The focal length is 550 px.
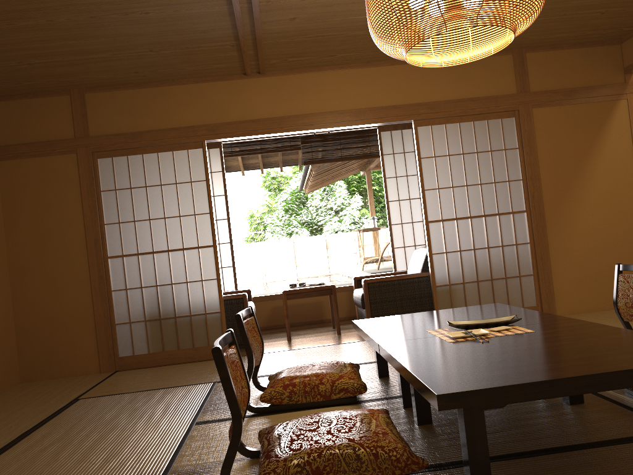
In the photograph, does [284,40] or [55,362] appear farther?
[55,362]

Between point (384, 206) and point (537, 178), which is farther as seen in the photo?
point (384, 206)

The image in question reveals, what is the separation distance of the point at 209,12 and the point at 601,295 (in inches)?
164

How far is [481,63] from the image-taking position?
505cm

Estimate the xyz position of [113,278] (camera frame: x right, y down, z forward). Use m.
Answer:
(-3.08, 0.45, 8.31)

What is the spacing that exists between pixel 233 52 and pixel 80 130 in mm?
1563

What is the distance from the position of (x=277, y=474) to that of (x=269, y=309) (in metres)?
4.77

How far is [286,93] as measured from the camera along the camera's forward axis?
4.94 m

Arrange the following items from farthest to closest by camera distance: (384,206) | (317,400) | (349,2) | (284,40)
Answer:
(384,206) > (284,40) > (349,2) > (317,400)

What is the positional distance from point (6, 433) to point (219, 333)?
4541 mm

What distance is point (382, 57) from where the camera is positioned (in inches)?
193

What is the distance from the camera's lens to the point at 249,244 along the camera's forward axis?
12625 millimetres

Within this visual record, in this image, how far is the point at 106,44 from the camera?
3.98m

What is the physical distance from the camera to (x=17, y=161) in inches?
188

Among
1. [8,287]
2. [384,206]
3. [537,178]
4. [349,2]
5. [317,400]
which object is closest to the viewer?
[317,400]

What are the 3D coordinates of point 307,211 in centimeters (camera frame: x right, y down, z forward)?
(-29, -122, 1793)

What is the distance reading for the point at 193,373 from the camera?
4.28 meters

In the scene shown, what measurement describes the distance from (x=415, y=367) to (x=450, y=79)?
3699mm

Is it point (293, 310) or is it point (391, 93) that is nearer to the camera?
point (391, 93)

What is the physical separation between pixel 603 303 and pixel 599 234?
2.09ft

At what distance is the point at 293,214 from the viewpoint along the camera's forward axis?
17.0m

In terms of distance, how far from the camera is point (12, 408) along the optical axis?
12.4 ft

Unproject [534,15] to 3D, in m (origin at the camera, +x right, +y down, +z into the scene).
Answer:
(0.95, -1.01, 2.39)
